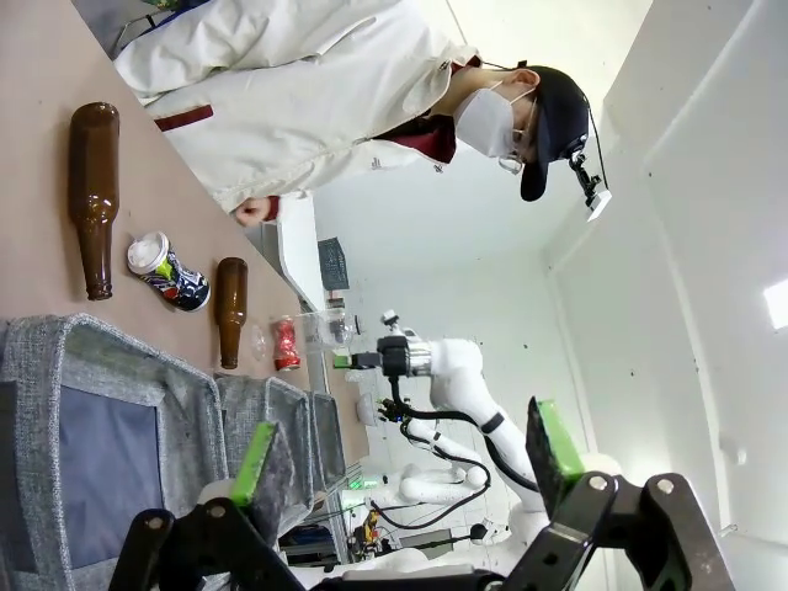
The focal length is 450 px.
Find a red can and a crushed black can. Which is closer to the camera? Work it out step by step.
Red can: at (286, 345), depth: about 99.7 cm
Crushed black can: at (168, 273), depth: about 47.1 cm
Depths: 47.1 < 99.7
Closer: crushed black can
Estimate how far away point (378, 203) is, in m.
3.083
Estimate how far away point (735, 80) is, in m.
1.394
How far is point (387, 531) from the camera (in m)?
2.332
